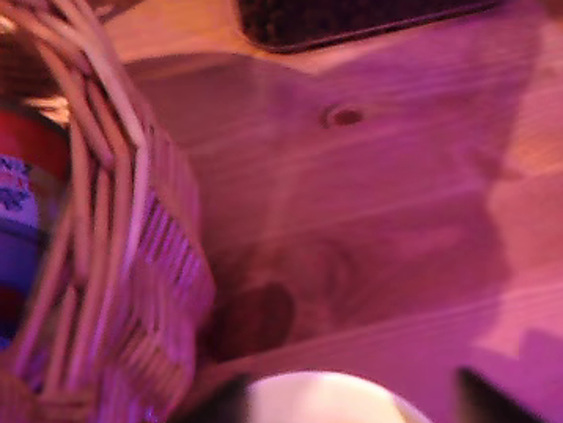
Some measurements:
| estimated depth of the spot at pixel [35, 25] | 18.0 cm |
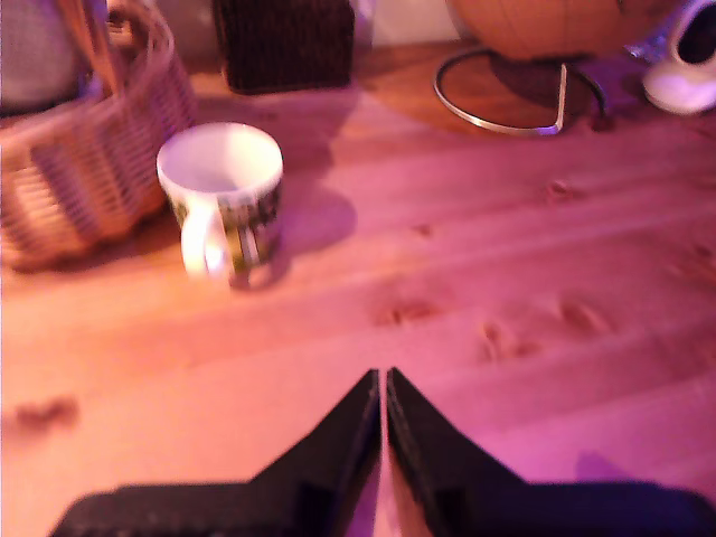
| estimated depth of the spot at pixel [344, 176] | 47.0 cm |
